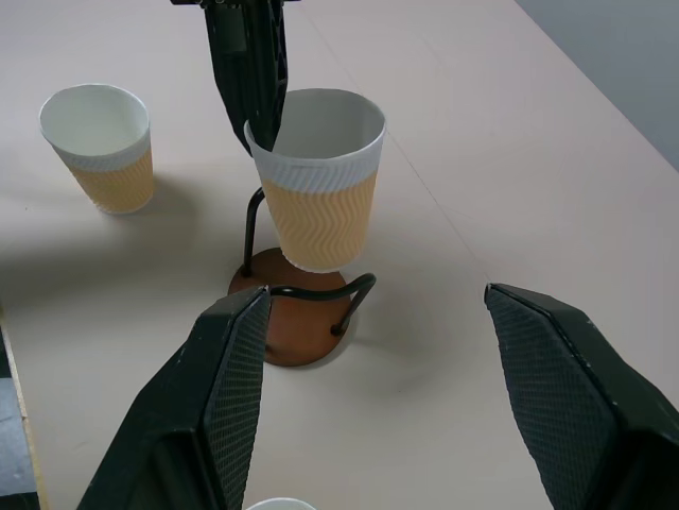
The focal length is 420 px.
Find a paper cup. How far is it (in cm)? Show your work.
Position in the image: (96, 124)
Edge pixels: (71, 170), (146, 114)
Apparent size = sqrt((146 - 71)^2 + (170 - 114)^2) = 94 px
Actual size: about 6.8 cm
Depth = focal length * actual size / apparent size = 420 * 6.8 / 94 = 30.4 cm
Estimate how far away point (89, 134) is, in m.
0.327
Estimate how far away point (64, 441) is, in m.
0.281
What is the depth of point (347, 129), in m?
0.238
